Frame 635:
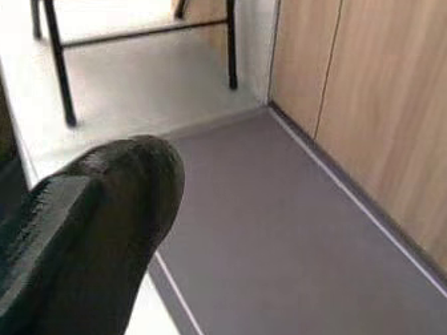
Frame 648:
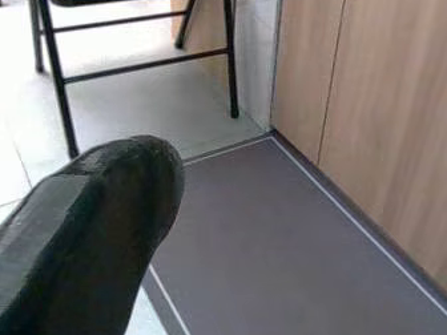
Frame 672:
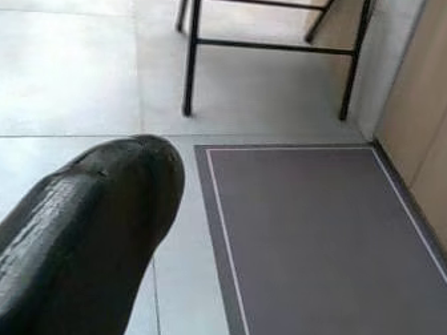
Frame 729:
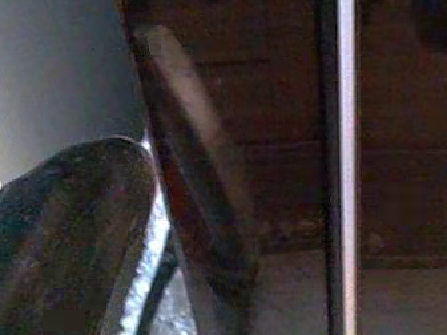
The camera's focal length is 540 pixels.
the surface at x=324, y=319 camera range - 26 cm
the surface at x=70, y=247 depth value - 7 cm
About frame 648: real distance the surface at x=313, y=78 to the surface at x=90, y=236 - 116 cm
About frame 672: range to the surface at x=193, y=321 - 94 cm
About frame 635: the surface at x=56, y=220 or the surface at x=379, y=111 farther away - The surface at x=379, y=111
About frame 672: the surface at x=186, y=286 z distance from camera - 99 cm
